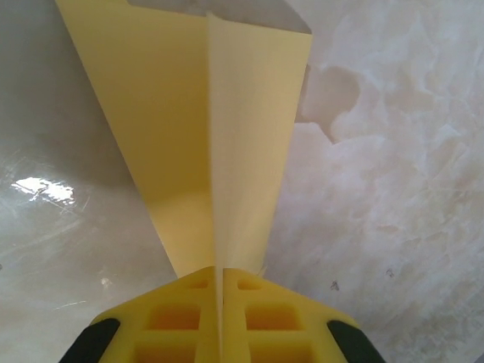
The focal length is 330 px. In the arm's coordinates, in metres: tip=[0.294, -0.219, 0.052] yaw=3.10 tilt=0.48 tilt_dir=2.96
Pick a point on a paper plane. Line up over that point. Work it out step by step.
Paper plane: pixel (210, 125)
Going straight down, the gripper lands at: (177, 211)
Error right in the picture: about 0.014 m
Error up in the picture: about 0.032 m
Picture right, in the arm's axes = (cos(yaw), sin(yaw)) = (cos(3.10), sin(3.10)) = (-0.999, 0.042)
Picture up, in the arm's axes = (-sin(yaw), cos(yaw)) = (-0.042, -0.999)
Move = error right * picture right + error up * picture up = 0.014 * (-0.999, 0.042) + 0.032 * (-0.042, -0.999) = (-0.015, -0.031) m
Target = tip + move = (0.294, -0.219) + (-0.015, -0.031) = (0.279, -0.250) m
Distance to move = sqrt((-0.015)^2 + (-0.031)^2) = 0.034 m
Already lined up (within 0.02 m)? 0.034 >= 0.02, so no
